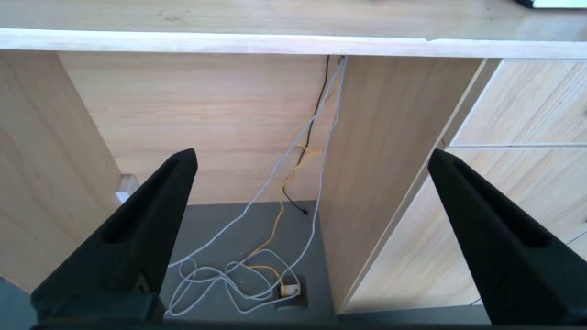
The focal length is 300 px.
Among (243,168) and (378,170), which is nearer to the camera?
(378,170)

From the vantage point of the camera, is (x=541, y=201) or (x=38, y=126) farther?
(x=38, y=126)

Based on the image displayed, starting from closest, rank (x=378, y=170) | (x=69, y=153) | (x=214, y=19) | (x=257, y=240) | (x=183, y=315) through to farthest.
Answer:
(x=214, y=19) → (x=378, y=170) → (x=69, y=153) → (x=183, y=315) → (x=257, y=240)

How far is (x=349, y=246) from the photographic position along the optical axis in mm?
852

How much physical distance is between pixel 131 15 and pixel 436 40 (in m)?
0.23

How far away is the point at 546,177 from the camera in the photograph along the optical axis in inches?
16.12

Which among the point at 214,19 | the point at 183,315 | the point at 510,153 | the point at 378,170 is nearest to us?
the point at 214,19

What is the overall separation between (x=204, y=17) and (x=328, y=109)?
2.475ft

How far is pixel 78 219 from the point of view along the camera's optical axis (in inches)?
33.39

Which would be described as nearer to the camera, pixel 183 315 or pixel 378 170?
pixel 378 170

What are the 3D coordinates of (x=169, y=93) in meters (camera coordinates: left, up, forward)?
(0.359, 0.221, 0.876)

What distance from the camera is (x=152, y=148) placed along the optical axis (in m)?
1.03

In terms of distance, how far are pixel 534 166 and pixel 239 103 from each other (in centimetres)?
73.6

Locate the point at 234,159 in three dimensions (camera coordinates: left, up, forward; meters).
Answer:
(0.212, 0.035, 1.098)

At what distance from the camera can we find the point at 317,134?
1.03 m

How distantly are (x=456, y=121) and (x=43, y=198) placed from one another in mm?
894

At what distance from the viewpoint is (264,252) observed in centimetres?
115.2

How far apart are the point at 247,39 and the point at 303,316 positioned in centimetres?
101.9

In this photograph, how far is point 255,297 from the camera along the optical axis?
1.05m

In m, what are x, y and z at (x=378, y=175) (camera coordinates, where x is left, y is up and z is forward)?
(-0.183, -0.013, 0.643)

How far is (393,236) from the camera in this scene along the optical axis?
0.60 meters

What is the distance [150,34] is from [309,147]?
890mm

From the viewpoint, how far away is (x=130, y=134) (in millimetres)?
973
